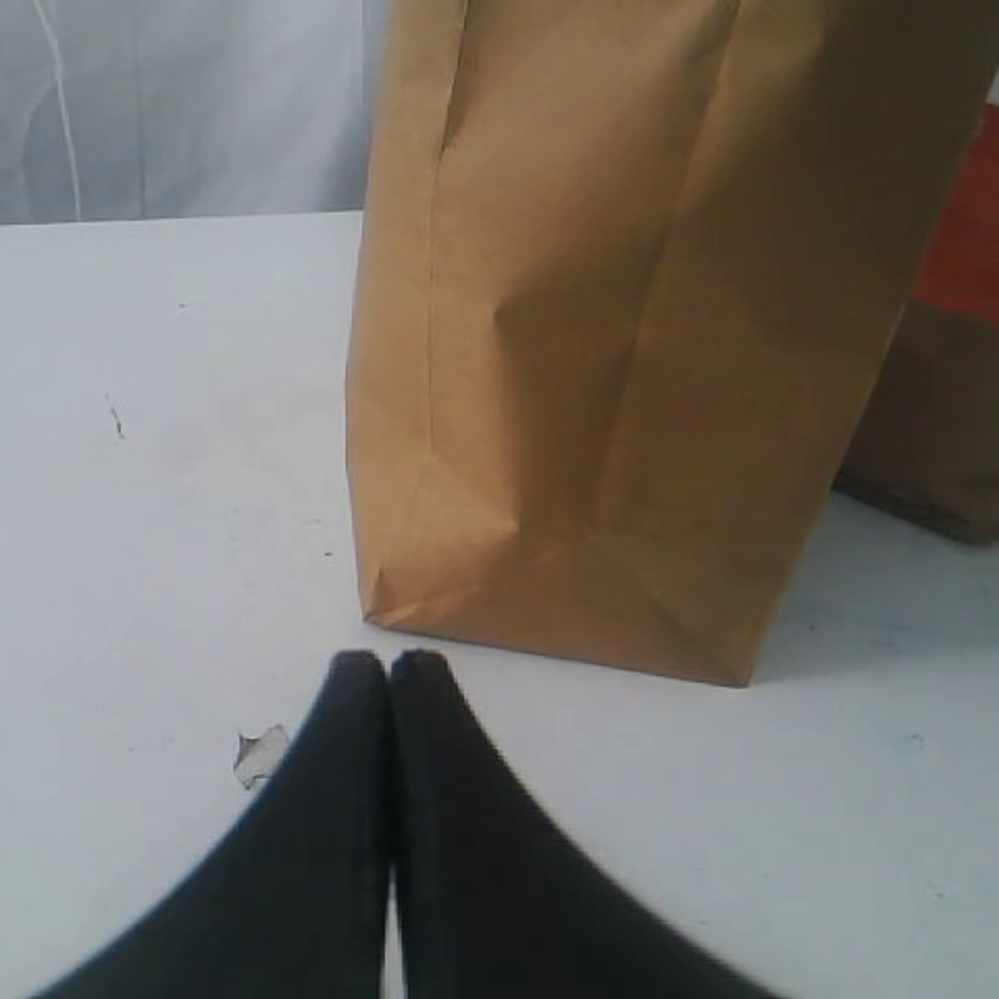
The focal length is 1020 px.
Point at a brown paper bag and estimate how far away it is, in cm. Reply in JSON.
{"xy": [650, 213], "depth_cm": 27.1}
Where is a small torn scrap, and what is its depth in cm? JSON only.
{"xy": [261, 754], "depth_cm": 33.0}
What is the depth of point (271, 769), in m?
0.33
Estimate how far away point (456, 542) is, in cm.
34.5
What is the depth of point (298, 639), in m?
0.38
